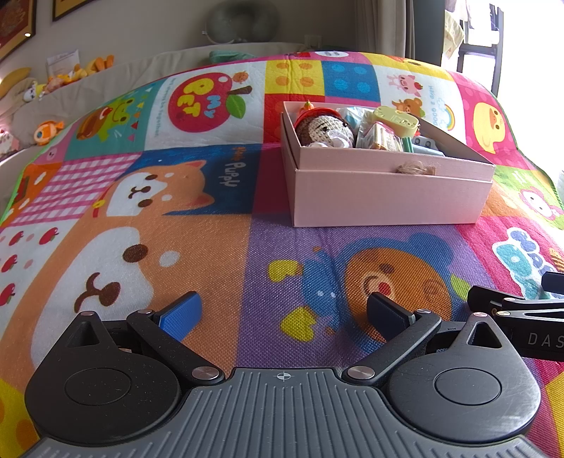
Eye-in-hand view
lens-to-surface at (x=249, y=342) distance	13.5 cm
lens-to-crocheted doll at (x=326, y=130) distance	24.1 cm
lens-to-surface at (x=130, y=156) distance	36.8 cm
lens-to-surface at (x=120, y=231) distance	21.1 cm
